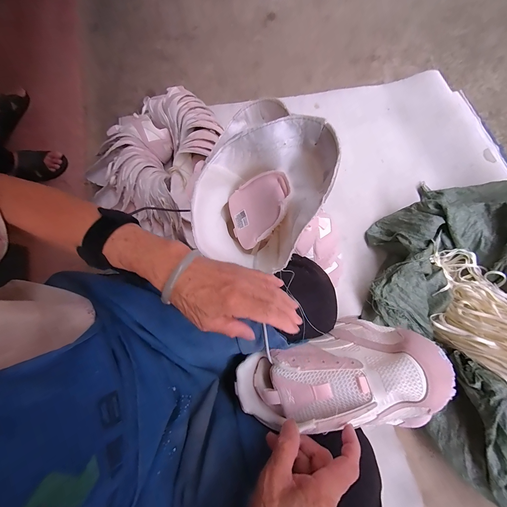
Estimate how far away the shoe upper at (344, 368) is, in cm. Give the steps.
Edges: (234, 385), (454, 372)
True size ≈ 28.0 cm
Apparent size = √((454 − 234)² + (385 − 372)²) = 220 px
Focal length ≈ 250 px
Distance = focal length × true size ÷ apparent size = 250 × 28.0 ÷ 220 = 31.8 cm
